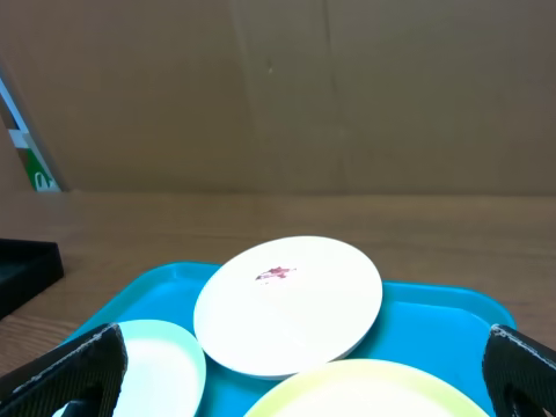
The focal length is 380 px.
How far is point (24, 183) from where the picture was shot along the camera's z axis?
1.025 m

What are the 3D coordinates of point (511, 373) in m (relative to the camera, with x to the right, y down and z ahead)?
(0.052, 0.037, 0.080)

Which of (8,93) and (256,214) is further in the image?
(8,93)

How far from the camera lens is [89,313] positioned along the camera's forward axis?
0.457 meters

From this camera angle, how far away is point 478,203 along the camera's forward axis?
535 millimetres

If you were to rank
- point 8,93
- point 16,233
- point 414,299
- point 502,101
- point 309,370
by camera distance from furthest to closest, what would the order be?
point 8,93, point 16,233, point 502,101, point 414,299, point 309,370

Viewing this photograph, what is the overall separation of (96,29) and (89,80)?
0.109 metres

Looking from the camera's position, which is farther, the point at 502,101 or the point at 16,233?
the point at 16,233

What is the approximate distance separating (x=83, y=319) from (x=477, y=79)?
582 millimetres

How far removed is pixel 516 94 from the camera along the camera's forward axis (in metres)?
0.480

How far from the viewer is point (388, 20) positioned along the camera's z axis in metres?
0.499

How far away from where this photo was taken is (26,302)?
0.500 metres

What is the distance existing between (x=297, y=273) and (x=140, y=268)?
0.239 m

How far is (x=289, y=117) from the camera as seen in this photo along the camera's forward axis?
0.624 metres

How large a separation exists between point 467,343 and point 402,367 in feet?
0.258

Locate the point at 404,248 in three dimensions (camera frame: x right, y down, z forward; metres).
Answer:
(0.161, 0.050, 0.465)

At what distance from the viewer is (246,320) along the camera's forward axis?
1.257ft

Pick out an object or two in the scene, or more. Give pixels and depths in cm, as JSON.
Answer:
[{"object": "white plate", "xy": [287, 304], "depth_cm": 39.7}, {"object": "yellow-green plate", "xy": [370, 392], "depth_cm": 27.7}, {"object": "tray", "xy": [444, 313], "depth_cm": 34.8}, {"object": "pale blue plate", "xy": [161, 365], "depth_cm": 35.1}]
